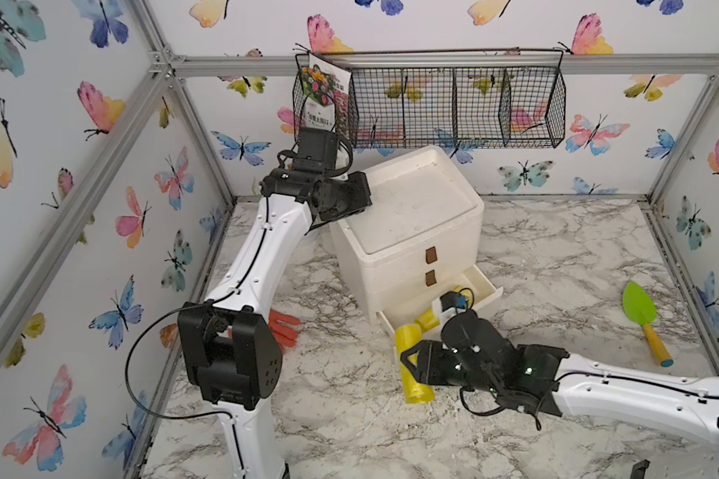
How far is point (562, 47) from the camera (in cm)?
94.6
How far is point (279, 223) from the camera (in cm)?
57.6
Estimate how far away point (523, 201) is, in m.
1.23
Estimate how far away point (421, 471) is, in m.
0.80
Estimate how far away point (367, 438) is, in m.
0.83
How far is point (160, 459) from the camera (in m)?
0.82
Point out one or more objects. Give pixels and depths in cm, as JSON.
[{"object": "white top drawer", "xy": [430, 252], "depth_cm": 85.4}]
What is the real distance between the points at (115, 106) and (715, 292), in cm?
132.1
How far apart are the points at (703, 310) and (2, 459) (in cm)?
133.1
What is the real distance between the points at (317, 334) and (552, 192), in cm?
74.8
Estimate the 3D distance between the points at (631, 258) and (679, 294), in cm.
13.2
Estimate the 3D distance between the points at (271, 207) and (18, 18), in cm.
47.2
